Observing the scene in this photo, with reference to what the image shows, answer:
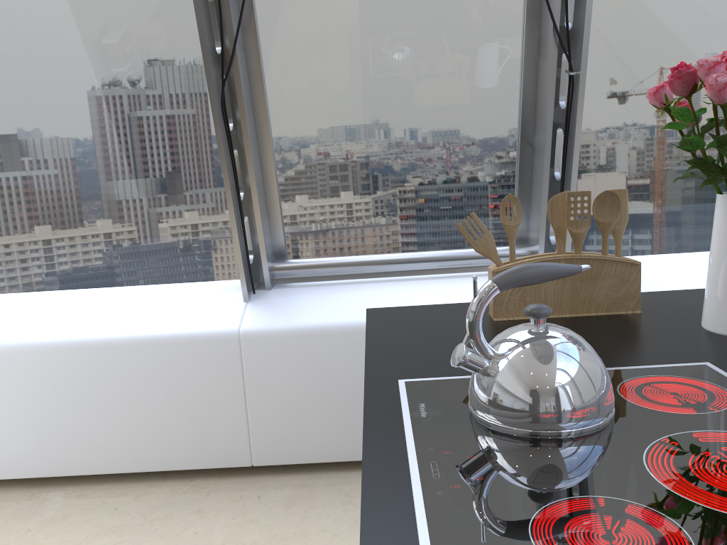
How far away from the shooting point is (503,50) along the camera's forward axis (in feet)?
8.31

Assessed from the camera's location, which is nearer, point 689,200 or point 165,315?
point 165,315

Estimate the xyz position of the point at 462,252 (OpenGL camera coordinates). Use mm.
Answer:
(439, 90, -2788)

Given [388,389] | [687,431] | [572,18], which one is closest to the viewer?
[687,431]

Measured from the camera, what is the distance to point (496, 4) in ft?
8.07

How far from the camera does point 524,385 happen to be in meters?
0.90

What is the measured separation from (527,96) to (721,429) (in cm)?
197

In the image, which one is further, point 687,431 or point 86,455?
point 86,455

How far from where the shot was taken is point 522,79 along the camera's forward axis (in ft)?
8.45

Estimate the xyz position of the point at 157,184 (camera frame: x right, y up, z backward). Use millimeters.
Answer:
(-909, 387, -2776)

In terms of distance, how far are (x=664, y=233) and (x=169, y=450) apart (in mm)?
2380

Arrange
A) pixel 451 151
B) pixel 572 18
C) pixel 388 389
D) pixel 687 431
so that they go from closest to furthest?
pixel 687 431
pixel 388 389
pixel 572 18
pixel 451 151

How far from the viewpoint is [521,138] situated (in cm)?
267

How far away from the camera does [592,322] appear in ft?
4.78

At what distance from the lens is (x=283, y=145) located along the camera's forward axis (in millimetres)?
2702

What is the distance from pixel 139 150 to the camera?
2.71 m

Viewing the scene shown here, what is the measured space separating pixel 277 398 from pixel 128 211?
1.09 metres

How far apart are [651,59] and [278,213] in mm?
1678

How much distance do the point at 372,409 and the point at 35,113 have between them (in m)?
2.31

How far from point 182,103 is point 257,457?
1.50 metres

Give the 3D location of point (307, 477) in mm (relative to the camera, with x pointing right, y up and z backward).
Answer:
(-228, -841, -2578)

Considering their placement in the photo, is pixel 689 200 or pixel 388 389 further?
pixel 689 200

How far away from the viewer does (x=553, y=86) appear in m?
2.39
